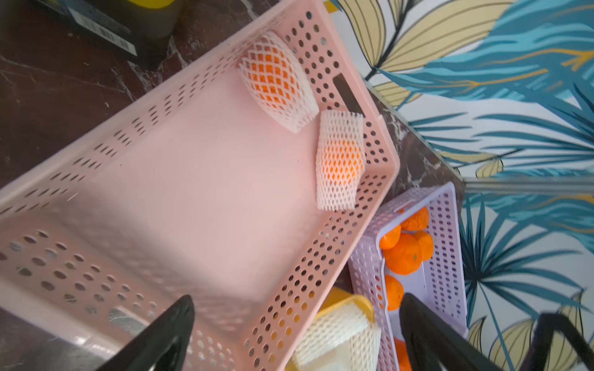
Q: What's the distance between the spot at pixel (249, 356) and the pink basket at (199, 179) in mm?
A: 202 mm
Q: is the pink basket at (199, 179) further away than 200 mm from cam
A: yes
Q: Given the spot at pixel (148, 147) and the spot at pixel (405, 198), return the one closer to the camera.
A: the spot at pixel (148, 147)
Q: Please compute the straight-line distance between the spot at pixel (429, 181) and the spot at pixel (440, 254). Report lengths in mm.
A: 167 mm
